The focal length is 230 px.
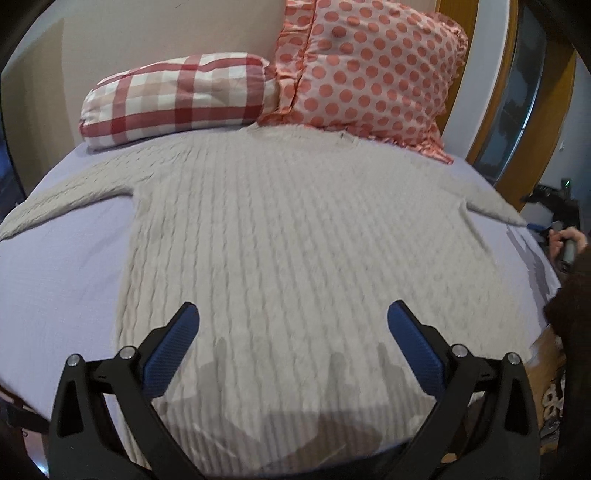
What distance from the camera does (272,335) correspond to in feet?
0.468

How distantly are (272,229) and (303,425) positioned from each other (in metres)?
0.163

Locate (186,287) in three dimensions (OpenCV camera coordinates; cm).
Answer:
(-8.1, 3.3, 15.5)

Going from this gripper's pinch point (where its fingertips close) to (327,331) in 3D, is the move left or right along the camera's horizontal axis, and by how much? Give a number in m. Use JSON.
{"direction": "right", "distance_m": 0.023}

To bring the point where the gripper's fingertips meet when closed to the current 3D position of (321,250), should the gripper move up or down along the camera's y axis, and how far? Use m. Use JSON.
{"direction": "up", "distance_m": 0.028}

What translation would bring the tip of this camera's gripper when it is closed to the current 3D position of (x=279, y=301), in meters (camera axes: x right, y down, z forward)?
(-0.010, 0.008, 0.030)

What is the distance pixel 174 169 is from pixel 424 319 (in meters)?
0.327

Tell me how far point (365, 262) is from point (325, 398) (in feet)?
0.399

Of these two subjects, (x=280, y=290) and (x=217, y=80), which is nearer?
(x=280, y=290)

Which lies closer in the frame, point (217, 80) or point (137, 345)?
point (137, 345)

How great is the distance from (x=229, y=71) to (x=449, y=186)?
46.9cm

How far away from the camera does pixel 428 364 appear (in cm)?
6.4

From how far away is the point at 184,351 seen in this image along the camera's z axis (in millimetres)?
85

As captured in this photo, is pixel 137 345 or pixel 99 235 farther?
pixel 99 235

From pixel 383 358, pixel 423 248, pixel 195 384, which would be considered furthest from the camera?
pixel 423 248

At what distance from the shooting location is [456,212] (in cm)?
29.1

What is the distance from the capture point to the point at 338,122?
43.1 centimetres

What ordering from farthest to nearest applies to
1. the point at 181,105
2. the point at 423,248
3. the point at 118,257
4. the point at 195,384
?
the point at 181,105 → the point at 423,248 → the point at 118,257 → the point at 195,384

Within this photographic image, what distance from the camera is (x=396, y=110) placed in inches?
16.38

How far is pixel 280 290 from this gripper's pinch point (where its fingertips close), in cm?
3.9

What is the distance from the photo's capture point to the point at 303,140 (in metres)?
0.378

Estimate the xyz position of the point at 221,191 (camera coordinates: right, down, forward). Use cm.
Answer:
(-8.1, -5.7, 23.8)

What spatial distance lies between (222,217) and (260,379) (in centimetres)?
14.9

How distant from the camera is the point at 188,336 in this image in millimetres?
92

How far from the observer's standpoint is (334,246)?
206 millimetres

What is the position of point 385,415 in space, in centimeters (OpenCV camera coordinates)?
(6.1, 11.5, 10.9)

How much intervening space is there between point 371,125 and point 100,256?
545mm
